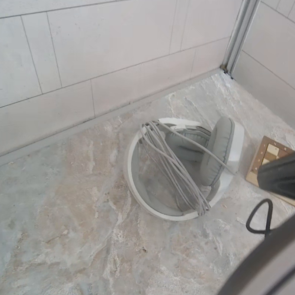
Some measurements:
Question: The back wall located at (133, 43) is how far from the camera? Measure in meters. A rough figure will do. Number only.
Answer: 0.57

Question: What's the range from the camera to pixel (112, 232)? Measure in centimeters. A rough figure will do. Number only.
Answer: 41

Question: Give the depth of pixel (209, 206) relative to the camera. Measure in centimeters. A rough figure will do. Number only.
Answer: 40

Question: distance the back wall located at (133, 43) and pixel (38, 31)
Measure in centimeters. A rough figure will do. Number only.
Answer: 19

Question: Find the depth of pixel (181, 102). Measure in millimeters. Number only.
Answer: 654

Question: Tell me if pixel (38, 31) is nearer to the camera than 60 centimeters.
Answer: yes

